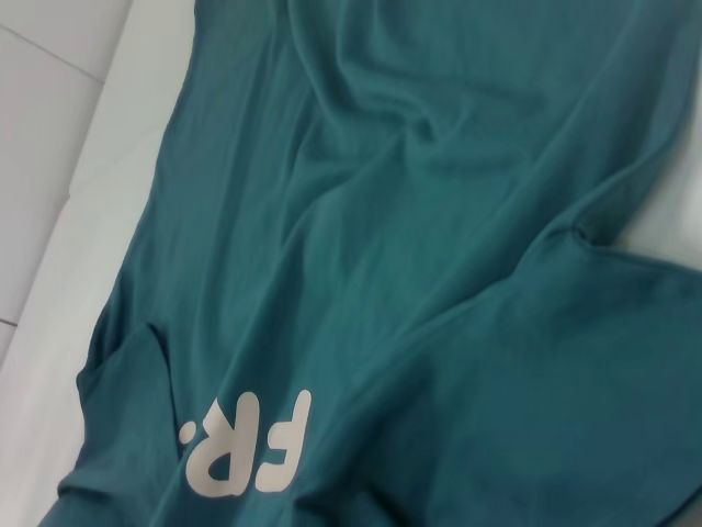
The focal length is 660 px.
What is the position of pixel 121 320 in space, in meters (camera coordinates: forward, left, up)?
(0.533, 0.188, -0.042)

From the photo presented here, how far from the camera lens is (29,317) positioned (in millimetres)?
828

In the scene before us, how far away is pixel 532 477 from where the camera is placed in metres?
0.20

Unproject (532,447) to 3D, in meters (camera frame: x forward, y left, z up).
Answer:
(0.204, -0.054, -0.055)

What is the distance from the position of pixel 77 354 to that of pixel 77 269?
0.15 meters

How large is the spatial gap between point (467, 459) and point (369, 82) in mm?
225

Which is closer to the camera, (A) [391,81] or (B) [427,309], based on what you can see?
(B) [427,309]

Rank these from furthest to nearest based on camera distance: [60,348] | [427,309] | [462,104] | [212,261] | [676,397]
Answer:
[60,348], [212,261], [462,104], [427,309], [676,397]

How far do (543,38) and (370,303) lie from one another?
13.2 centimetres

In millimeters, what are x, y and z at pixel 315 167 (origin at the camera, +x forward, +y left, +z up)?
(373, 24, 56)

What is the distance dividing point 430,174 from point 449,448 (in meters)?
0.12

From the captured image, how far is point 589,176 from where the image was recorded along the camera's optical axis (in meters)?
0.23

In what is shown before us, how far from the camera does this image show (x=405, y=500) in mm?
230

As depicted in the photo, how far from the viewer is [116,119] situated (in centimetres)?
86.1

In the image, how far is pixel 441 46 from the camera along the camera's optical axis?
332 mm

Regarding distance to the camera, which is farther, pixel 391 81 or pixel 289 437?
pixel 391 81

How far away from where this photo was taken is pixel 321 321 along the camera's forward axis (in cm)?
31.5

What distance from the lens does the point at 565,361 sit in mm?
207

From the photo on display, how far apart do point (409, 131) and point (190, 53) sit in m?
0.46

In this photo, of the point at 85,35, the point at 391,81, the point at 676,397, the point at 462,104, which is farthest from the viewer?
the point at 85,35

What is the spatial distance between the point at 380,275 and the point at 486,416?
9.4 centimetres

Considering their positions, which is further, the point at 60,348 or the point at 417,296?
the point at 60,348

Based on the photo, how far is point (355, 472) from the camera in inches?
9.45
